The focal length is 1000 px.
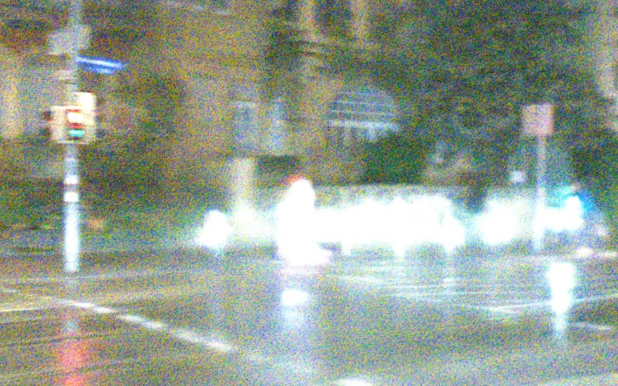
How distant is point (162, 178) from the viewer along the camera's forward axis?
26.6 metres

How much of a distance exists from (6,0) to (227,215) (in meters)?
7.92

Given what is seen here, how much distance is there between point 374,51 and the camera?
31.2 metres

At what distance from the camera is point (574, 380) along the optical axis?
25.4 feet

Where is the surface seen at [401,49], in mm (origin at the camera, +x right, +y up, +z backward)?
(2941, 4335, -31644)

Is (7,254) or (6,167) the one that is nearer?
(7,254)

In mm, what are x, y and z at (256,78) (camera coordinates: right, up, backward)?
(-1589, 3311, -30753)

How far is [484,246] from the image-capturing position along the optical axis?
1013 inches

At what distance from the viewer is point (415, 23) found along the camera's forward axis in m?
34.8

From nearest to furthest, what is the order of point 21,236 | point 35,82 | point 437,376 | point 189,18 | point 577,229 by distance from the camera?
point 437,376, point 21,236, point 577,229, point 35,82, point 189,18

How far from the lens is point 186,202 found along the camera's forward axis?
23.1 m

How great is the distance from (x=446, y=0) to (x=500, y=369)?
70.9ft

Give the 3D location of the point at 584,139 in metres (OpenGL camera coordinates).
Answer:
(7.91, 1.48, -28.39)

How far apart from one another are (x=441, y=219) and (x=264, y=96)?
23.4 feet

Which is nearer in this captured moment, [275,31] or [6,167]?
[6,167]

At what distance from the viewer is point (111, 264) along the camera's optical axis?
1944 centimetres

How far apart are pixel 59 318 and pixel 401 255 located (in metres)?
12.0

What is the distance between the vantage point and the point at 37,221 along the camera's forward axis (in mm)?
22687

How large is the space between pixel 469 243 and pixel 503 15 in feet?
25.8

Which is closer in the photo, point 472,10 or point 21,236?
point 21,236

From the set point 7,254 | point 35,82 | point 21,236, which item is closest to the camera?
point 7,254

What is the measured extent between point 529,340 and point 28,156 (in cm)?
1699

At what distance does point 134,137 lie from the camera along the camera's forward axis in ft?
93.0
